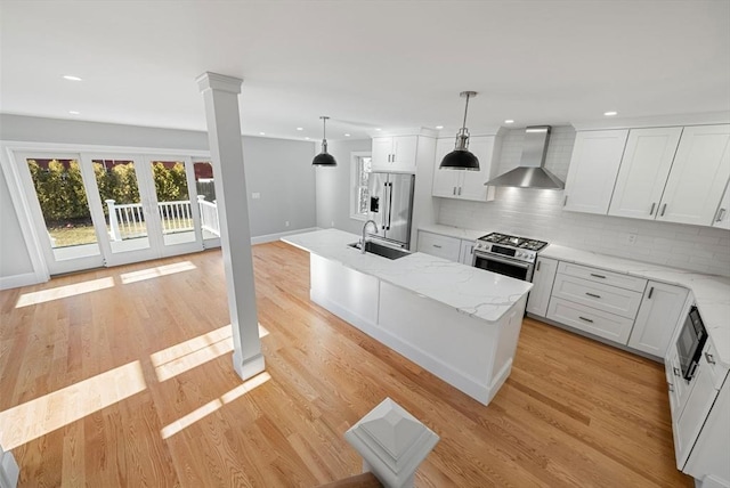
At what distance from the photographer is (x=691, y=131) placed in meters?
2.64

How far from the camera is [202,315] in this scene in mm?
3549

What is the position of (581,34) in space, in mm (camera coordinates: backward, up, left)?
(-1189, 881, -909)

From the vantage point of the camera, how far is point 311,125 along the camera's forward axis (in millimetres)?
4203

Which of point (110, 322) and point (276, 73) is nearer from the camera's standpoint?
point (276, 73)

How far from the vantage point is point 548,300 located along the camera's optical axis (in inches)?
135

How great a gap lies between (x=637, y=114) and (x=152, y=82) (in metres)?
4.25

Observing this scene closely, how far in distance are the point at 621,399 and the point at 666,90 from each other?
7.91ft

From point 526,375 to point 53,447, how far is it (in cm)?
370

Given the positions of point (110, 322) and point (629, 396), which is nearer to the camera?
point (629, 396)

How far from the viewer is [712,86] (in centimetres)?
178

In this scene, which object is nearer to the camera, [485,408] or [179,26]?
[179,26]

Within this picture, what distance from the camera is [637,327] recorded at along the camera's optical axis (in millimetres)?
2900

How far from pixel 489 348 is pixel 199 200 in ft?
19.5

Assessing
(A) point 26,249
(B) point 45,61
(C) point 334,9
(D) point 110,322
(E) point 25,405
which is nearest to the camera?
(C) point 334,9

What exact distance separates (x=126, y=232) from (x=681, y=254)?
8.05 meters

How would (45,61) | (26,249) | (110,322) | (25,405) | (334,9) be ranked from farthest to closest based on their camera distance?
1. (26,249)
2. (110,322)
3. (25,405)
4. (45,61)
5. (334,9)

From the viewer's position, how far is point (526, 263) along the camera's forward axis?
11.2 feet

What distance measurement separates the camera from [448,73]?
1735 mm

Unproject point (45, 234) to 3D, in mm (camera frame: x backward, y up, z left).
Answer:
(-4301, 147, 4867)

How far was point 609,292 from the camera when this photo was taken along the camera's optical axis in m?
3.01

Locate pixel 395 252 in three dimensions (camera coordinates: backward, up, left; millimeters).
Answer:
(-3494, -106, -374)

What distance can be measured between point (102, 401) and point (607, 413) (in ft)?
13.3
